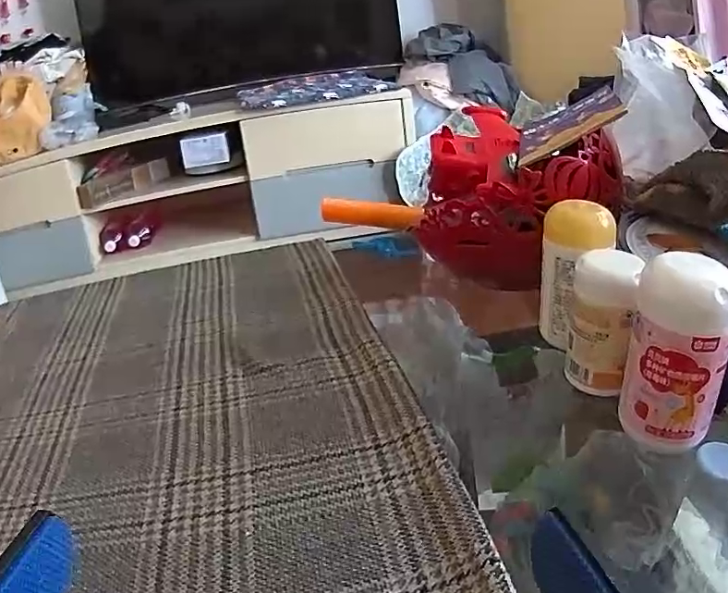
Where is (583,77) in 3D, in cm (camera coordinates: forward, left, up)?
(155.8, -67.7, 67.4)

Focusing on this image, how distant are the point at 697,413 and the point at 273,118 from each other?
1.413 meters

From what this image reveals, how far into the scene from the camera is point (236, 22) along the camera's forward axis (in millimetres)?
1724

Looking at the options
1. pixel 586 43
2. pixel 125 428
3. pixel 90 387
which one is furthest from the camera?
pixel 586 43

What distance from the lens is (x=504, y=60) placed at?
1.882 m

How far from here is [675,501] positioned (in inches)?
11.76

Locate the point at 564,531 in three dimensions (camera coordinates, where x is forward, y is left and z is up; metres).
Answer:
(0.097, -0.039, -0.043)

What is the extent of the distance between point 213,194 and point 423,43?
88.1 centimetres

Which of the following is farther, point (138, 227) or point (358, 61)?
point (358, 61)

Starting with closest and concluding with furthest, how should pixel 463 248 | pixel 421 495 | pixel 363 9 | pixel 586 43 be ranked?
pixel 421 495 → pixel 463 248 → pixel 586 43 → pixel 363 9

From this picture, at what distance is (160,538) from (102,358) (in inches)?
8.98

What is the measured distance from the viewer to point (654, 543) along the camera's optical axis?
29.7 centimetres

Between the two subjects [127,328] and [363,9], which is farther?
[363,9]

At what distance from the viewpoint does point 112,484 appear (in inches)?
11.75

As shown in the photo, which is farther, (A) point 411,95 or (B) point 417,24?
(B) point 417,24

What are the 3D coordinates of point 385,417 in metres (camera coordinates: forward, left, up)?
(0.341, -0.014, -0.073)

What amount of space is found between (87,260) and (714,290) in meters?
1.658

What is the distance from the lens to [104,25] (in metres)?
1.620

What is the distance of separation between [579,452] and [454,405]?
14.3 cm

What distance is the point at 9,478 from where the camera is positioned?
0.302 m

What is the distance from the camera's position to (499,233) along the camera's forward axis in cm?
42.8

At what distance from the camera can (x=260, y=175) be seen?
1.565 metres

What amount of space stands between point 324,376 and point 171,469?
12.4cm
